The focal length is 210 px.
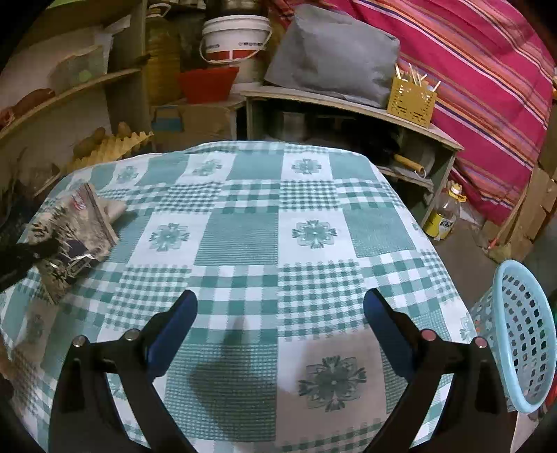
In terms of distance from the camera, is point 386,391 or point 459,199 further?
point 459,199

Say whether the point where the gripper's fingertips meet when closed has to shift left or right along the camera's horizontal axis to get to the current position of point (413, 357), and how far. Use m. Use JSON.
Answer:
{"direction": "right", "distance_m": 0.048}

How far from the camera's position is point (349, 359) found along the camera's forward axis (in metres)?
0.131

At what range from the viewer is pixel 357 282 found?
0.603ft

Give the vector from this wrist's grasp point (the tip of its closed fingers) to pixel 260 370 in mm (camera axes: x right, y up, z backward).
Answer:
(-14, -63, 4)

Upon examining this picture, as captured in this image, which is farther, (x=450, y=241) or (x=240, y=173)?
(x=450, y=241)

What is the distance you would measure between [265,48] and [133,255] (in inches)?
36.75

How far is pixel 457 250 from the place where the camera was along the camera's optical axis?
905 millimetres

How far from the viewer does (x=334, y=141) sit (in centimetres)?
79.8

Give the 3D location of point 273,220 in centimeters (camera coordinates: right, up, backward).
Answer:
(-0.6, 0.9, -24.0)

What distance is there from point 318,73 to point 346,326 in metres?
0.767

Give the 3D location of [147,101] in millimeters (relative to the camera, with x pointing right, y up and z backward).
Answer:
(-469, 450, -554)

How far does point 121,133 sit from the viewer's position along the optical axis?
0.567 meters

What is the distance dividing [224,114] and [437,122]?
0.937 m

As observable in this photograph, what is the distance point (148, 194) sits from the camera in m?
0.269

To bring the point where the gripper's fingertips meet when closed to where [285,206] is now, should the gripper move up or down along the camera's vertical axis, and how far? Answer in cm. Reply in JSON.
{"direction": "up", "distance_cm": 6.4}

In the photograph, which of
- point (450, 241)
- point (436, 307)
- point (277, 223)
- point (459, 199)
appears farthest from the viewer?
point (450, 241)

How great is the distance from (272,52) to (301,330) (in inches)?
39.59

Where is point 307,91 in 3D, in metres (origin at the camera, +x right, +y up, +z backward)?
(0.105, 0.512, -0.676)

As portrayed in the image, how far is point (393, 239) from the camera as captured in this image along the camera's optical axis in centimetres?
22.3

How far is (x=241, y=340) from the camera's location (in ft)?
0.464

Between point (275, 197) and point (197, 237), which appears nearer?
point (197, 237)

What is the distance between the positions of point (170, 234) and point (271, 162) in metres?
0.197

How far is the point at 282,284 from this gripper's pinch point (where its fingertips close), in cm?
5.3

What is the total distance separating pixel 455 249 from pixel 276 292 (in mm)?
1245

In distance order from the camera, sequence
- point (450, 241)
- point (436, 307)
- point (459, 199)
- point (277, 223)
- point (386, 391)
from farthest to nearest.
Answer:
point (450, 241) → point (459, 199) → point (277, 223) → point (436, 307) → point (386, 391)

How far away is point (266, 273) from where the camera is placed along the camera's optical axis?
7.40 inches
